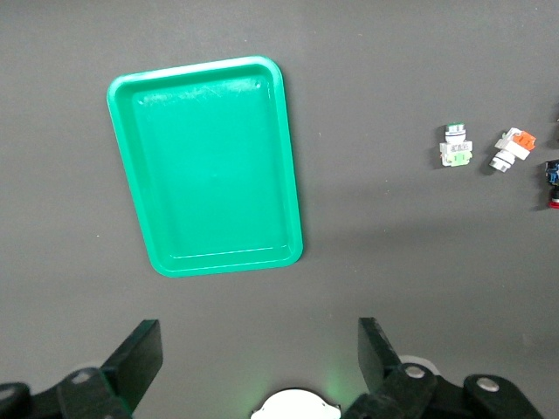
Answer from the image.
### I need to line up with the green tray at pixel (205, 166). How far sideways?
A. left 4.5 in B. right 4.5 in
A. left 4.5 in

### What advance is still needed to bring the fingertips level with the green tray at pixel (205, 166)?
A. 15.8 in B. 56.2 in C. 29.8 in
A. 15.8 in

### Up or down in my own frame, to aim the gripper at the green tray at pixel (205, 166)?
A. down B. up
B. up

